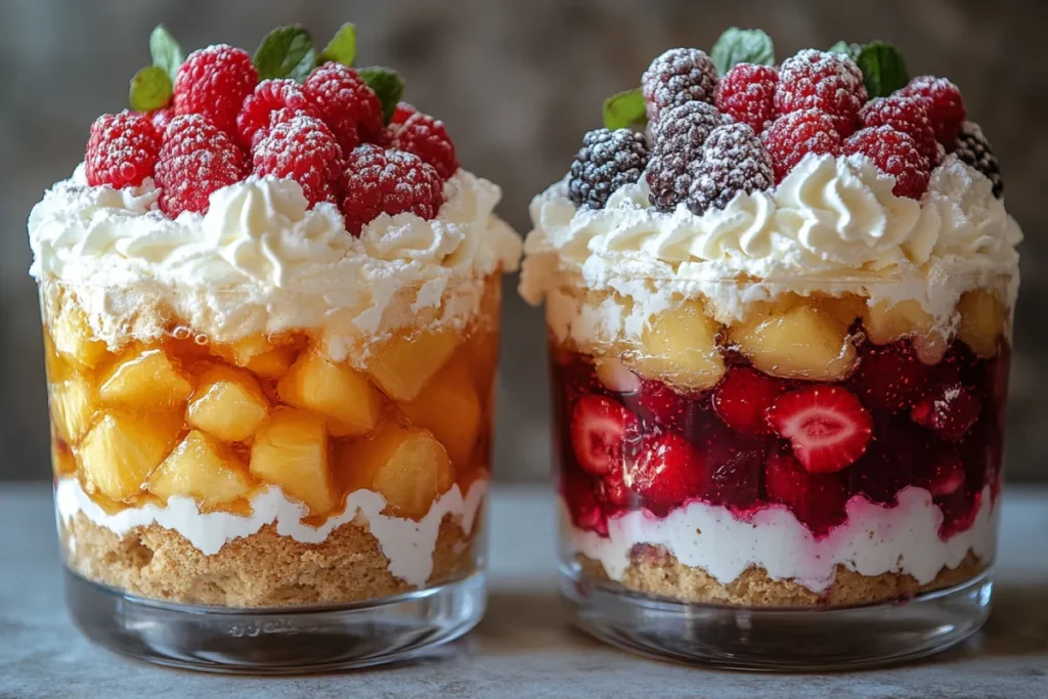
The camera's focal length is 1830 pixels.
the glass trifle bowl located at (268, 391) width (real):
9.1 centimeters.
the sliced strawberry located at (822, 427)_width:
2.1 centimeters.
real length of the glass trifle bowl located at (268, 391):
12.8 centimeters.
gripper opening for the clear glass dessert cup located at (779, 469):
9.2 centimeters.
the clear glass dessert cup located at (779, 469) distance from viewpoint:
37.7 centimeters.
